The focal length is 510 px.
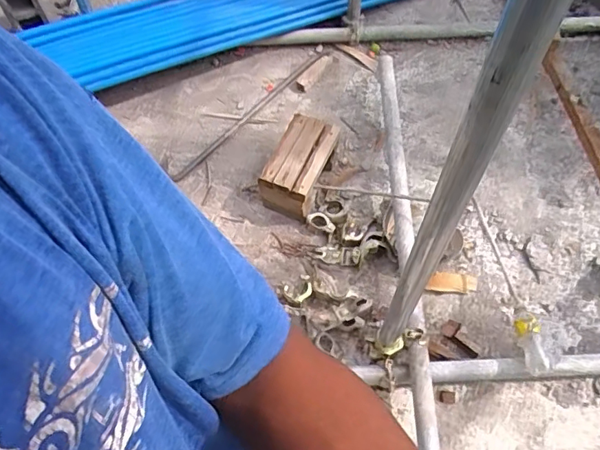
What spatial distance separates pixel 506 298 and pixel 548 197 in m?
0.39

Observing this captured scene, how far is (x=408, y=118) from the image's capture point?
5.847 ft

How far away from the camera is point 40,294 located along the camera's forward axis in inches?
7.68

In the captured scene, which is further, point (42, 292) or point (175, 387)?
point (175, 387)

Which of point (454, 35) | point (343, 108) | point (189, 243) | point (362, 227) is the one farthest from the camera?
point (454, 35)

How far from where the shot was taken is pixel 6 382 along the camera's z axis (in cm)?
17.6

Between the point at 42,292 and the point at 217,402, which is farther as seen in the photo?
the point at 217,402

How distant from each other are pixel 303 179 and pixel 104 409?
1250 millimetres

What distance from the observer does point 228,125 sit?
178.0cm

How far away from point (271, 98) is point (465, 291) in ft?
3.08

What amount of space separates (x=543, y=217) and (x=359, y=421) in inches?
57.45

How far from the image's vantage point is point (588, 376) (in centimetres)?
125.6

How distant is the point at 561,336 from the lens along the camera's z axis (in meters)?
1.35

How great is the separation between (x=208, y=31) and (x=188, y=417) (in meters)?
1.88

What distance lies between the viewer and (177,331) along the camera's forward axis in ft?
0.90

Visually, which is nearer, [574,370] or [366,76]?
[574,370]

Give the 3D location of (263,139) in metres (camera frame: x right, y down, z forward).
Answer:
(-0.121, -0.288, 1.727)

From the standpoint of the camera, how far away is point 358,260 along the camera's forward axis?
1.44m

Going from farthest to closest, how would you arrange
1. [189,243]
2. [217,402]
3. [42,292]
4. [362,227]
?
[362,227]
[217,402]
[189,243]
[42,292]

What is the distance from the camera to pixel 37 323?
0.19 m

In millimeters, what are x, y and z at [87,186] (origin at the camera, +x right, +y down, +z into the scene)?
(-93, -17, 226)

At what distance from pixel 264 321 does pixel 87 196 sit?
0.427 ft

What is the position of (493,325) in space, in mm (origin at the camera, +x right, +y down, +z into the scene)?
(515, 267, 1371)
